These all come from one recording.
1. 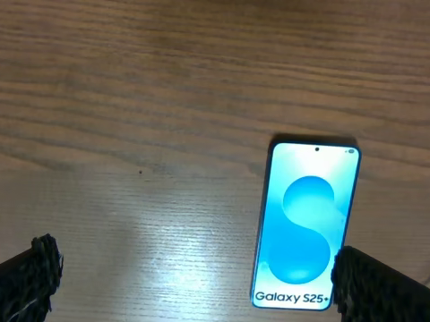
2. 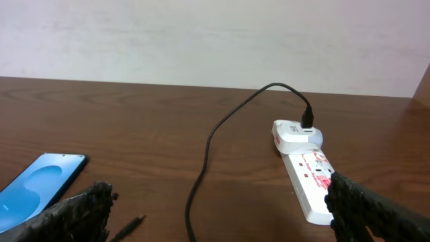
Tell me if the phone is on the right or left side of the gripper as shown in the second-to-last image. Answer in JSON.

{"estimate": "right"}

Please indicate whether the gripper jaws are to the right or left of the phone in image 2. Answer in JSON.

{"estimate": "right"}

